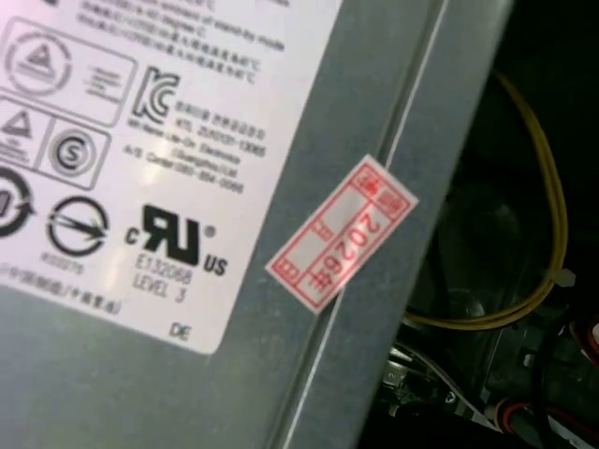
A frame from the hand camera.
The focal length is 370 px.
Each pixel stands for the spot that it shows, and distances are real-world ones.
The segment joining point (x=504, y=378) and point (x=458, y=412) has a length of 3 centimetres.
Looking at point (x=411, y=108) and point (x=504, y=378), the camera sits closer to point (x=411, y=108).
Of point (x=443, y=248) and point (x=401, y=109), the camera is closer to point (x=401, y=109).
